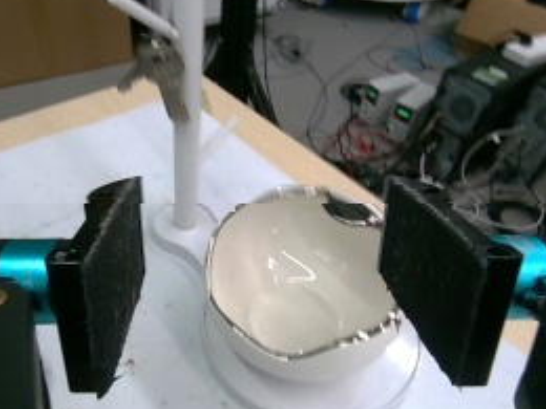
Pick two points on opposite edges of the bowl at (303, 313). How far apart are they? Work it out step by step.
Physical span ≈ 12.6 cm
Edges: (302, 187), (302, 380)
Span in pixels = 380 - 187 = 193 px
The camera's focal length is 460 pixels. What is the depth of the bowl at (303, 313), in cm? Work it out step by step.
Distance from the camera = focal length · physical span / span in pixels = 460 · 12.6 / 193 = 30.0 cm
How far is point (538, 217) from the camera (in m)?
1.392
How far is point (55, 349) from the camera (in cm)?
33.5
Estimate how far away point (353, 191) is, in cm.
49.4
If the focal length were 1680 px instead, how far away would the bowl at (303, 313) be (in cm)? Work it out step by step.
Distance from the camera = focal length · physical span / span in pixels = 1680 · 12.6 / 193 = 109.7 cm
